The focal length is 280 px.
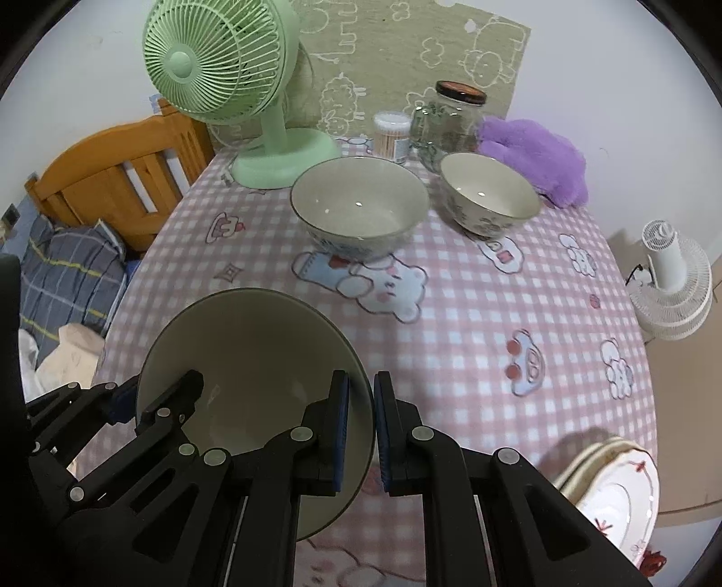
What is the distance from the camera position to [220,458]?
0.06m

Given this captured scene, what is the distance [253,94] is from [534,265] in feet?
1.23

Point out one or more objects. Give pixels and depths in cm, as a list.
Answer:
- table [474, 325]: 24.8 cm

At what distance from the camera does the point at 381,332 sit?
9.56 inches

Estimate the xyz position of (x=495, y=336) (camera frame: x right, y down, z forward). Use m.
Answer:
(0.131, 0.026, 0.243)

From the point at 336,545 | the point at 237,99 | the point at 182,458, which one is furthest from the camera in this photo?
the point at 237,99

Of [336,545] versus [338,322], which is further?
[338,322]

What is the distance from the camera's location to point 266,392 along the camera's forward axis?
0.15 metres

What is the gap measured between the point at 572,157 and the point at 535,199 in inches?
7.91

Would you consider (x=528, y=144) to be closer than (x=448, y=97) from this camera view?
No

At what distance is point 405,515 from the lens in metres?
0.17

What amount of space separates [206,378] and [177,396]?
26 millimetres

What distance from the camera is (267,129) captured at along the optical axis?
1.058ft

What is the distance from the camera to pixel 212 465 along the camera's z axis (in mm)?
61

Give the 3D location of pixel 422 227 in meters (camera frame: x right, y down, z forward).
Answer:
(0.074, -0.096, 0.311)

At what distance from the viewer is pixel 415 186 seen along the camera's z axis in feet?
0.81

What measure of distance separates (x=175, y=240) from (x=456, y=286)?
1.128ft

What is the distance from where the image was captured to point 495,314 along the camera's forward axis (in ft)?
0.84
